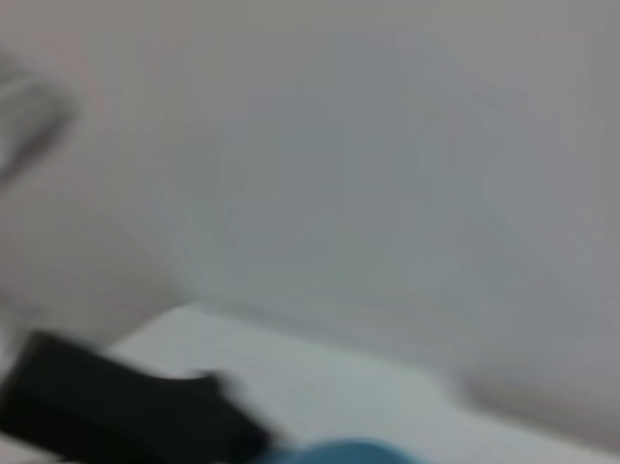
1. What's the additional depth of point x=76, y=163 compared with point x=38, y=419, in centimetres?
46.7
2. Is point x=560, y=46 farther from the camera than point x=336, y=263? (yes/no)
no
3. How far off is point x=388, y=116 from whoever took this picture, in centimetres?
49.0
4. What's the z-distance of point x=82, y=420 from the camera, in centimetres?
36.3
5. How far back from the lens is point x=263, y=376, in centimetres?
70.3
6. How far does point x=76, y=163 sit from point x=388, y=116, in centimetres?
44.1
